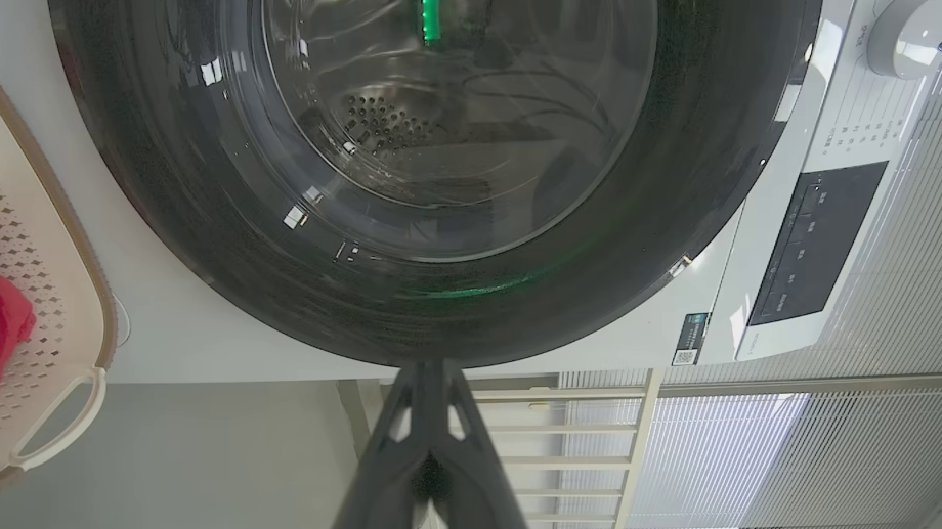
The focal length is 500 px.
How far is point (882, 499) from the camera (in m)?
1.754
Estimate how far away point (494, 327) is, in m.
0.422
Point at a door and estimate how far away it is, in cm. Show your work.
Location: (183, 190)
Edges: (101, 151), (770, 151)
Span in pixels = 770 - 101 = 669 px
Real span ~ 47.0 cm
Depth = focal length * real span / span in pixels = 500 * 47.0 / 669 = 35.1 cm
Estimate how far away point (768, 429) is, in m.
1.647
